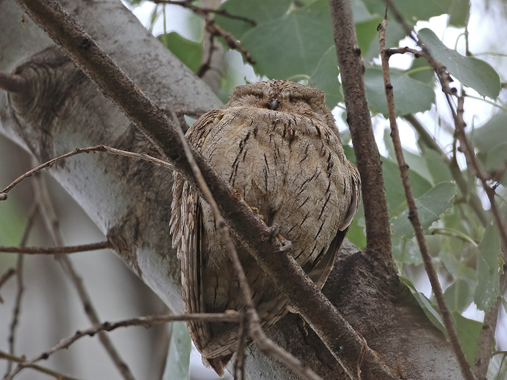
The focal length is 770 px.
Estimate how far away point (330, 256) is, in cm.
53.1
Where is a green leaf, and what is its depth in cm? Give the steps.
Position in the image: (488, 269)
Edge pixels: (485, 311), (492, 220)
Size in the image = √((492 − 485)² + (311 − 220)²) = 91 px
Actual size ≈ 6.0 cm
Distance = focal length × actual size ÷ size in the image = 770 × 6.0 ÷ 91 = 50.8 cm
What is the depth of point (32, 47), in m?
0.614
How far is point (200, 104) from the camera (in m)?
0.594
